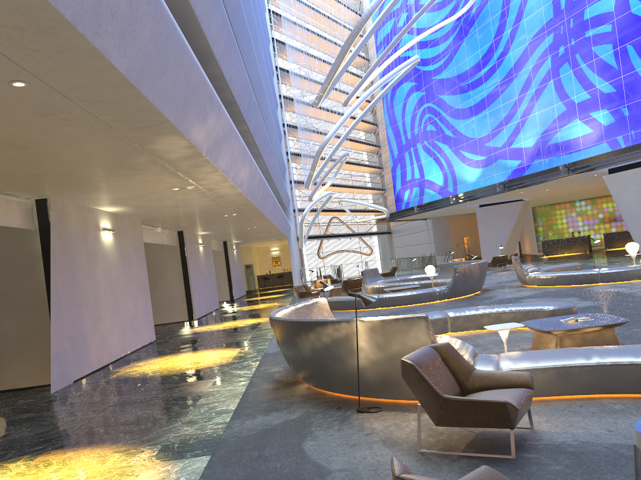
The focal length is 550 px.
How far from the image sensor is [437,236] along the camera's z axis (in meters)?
51.7

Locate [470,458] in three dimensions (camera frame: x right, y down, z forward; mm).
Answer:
(1154, 1538, 4271)

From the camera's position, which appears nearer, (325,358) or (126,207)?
(325,358)

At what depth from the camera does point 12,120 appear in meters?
5.60

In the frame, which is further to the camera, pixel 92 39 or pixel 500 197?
pixel 500 197

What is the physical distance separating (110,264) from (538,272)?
12.4 metres

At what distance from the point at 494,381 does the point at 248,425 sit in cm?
263

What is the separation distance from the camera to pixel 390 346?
5.81m

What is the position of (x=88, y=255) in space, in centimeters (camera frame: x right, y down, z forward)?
(-487, -8, 1164)

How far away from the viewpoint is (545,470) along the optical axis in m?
3.89

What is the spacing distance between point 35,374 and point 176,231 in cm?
1129

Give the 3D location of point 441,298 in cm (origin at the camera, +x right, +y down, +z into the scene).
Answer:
(353, 116, 1624)

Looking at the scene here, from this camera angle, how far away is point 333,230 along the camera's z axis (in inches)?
2167

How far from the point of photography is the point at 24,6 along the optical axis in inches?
135

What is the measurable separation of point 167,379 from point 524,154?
2709cm

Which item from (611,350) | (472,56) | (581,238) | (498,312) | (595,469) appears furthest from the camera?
(581,238)

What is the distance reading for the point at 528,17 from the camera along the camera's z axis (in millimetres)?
29641

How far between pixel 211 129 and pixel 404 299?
934cm

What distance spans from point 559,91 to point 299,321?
26.5 meters

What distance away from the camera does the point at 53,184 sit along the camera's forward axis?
908cm

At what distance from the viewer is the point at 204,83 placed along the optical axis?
7147 millimetres

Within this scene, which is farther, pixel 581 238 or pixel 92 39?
pixel 581 238

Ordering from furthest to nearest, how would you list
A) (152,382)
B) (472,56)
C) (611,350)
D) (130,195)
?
(472,56), (130,195), (152,382), (611,350)
